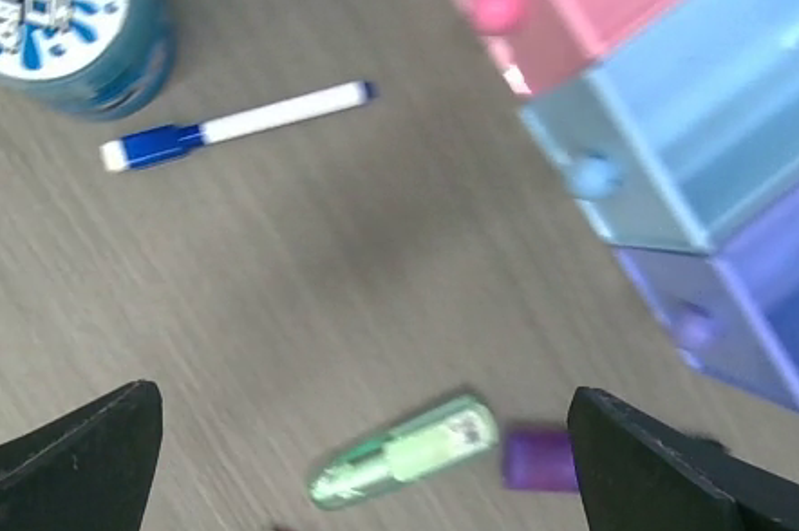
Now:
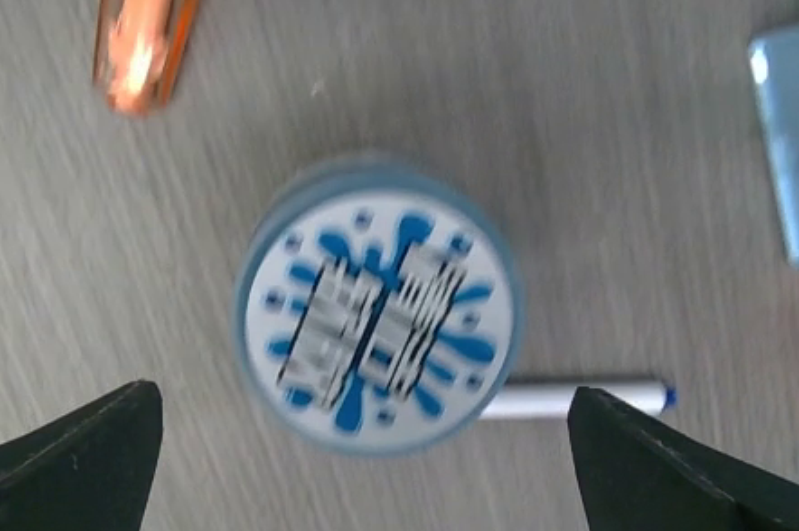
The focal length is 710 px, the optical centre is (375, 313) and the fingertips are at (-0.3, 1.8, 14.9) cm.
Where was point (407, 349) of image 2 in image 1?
out of view
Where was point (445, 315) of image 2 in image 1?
out of view
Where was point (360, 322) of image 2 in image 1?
out of view
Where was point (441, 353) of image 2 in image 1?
out of view
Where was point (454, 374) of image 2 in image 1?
[96, 7]
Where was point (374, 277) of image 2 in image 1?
out of view
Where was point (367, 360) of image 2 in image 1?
[30, 11]
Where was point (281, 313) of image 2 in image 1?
out of view
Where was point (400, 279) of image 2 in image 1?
out of view
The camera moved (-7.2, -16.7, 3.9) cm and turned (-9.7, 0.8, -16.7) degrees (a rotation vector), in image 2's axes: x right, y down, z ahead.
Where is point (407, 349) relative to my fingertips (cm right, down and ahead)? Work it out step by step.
Match in image 1: out of view, so can't triangulate
Estimated depth ≈ 15.7 cm
Right of the camera = (x - centre x) · depth / focal length = (407 - 375) · 15.7 / 710 = 0.7 cm
Down from the camera = (y - centre y) · depth / focal length = (349 - 313) · 15.7 / 710 = 0.8 cm
From the fingertips = (right, down, depth) - fingertips = (0.7, 0.8, 15.7) - (-0.3, 1.8, 14.9) = (1.0, -1.0, 0.8) cm
Between the fingers? maybe
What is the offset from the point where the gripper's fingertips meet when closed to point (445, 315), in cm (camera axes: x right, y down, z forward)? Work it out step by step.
Match in image 1: out of view, so can't triangulate
Estimated depth ≈ 15.5 cm
Right of the camera = (x - centre x) · depth / focal length = (445 - 375) · 15.5 / 710 = 1.5 cm
Down from the camera = (y - centre y) · depth / focal length = (315 - 313) · 15.5 / 710 = 0.0 cm
From the fingertips = (right, down, depth) - fingertips = (1.5, 0.0, 15.5) - (-0.3, 1.8, 14.9) = (1.8, -1.8, 0.6) cm
Between the fingers? no
